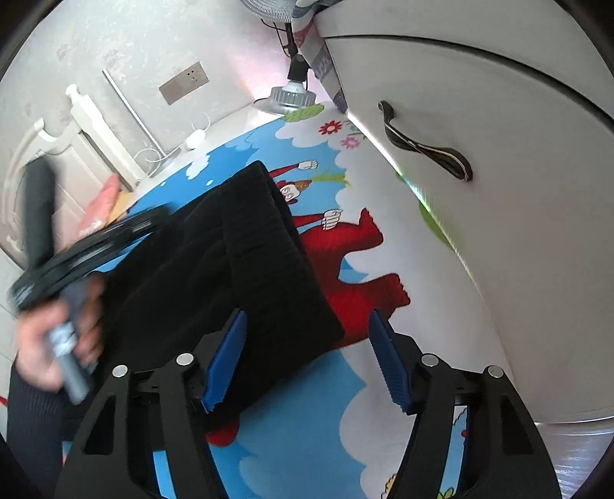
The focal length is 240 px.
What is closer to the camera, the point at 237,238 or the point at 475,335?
the point at 475,335

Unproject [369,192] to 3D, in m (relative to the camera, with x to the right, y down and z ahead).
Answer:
(0.056, -0.060, 0.212)

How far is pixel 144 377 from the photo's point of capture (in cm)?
6.4

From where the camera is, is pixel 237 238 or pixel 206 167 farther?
pixel 206 167

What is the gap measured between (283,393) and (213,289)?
0.301 feet

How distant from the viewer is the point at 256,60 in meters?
0.567

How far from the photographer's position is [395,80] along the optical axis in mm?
132

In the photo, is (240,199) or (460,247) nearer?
(460,247)

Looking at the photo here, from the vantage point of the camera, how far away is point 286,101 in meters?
0.448

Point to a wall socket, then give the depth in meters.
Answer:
(184, 83), 0.564 meters

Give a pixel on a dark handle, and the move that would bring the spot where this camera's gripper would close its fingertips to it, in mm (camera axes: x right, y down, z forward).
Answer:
(422, 146), offset (70, -105, -4)

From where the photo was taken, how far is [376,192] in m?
0.208

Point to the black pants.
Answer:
[230, 246]

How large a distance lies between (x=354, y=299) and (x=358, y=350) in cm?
3.6

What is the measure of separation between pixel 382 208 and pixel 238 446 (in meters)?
0.222

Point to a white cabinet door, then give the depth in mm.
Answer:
(499, 230), 95 mm

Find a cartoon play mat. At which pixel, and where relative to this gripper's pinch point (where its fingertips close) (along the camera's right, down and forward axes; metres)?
[307, 422], offset (-0.002, 0.068, -0.007)

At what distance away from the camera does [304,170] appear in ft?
0.868

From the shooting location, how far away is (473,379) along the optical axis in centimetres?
6.5

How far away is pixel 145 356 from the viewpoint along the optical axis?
16.1 centimetres

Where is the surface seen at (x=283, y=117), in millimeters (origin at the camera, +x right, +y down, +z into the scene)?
(-50, -265, 398)

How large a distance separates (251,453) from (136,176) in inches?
39.34
